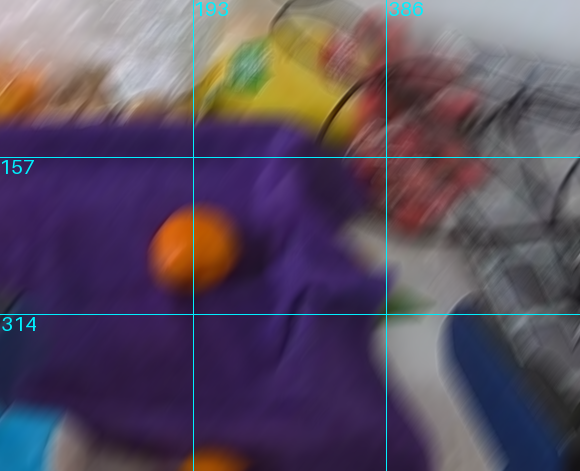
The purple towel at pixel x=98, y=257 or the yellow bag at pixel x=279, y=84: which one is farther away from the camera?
the yellow bag
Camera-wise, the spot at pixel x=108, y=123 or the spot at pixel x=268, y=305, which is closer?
the spot at pixel x=268, y=305
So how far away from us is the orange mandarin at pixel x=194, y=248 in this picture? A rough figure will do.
260 millimetres
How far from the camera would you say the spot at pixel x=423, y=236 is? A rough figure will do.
279 millimetres
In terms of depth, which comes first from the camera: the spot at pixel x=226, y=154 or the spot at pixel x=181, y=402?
the spot at pixel x=181, y=402
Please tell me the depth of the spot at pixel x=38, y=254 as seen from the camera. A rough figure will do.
288 millimetres
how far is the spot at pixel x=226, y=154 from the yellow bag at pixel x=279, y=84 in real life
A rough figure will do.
64 millimetres
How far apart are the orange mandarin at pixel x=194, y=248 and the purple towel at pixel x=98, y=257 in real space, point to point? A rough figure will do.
72 millimetres
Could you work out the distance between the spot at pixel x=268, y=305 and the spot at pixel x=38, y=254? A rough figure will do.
144 millimetres
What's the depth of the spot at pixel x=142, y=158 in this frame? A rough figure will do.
337 millimetres
